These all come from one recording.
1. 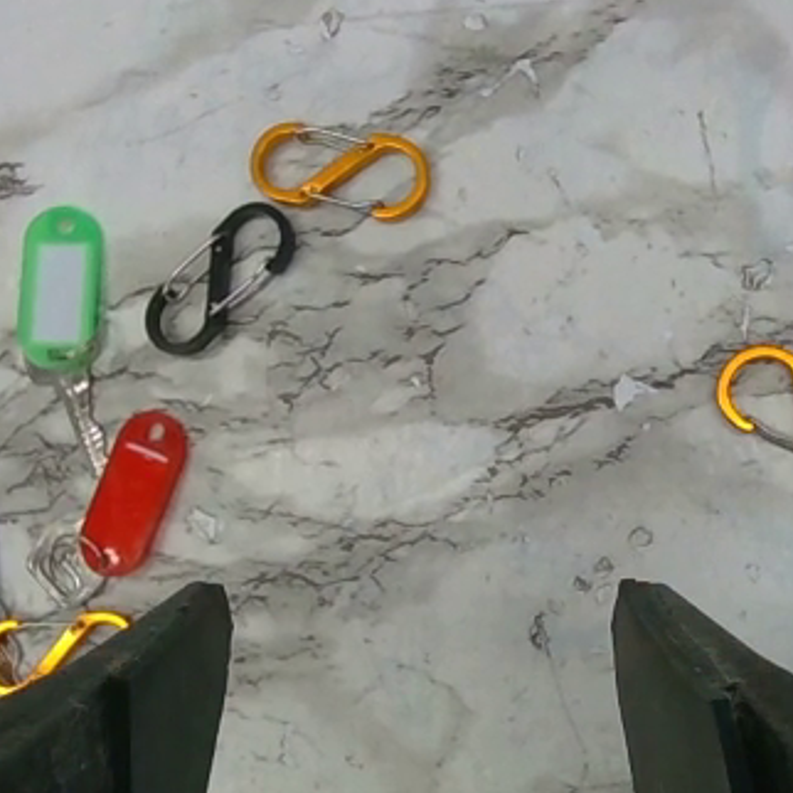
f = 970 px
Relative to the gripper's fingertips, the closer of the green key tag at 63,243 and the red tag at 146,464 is the red tag.
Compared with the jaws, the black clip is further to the left in the image.
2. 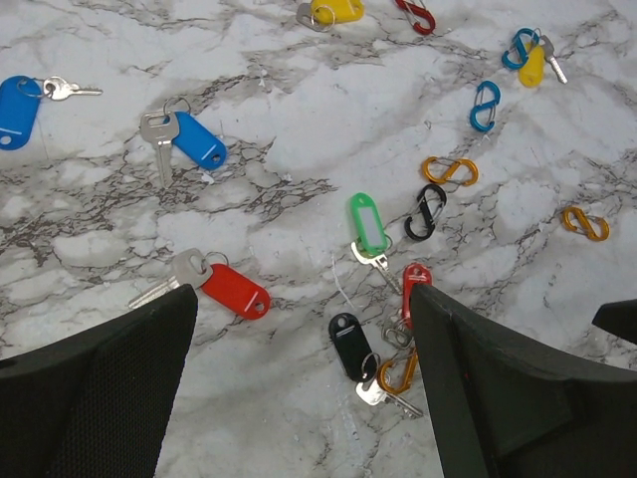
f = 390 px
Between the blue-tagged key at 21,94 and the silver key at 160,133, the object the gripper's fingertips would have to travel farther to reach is the blue-tagged key.
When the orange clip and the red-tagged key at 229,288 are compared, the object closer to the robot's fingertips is the red-tagged key.
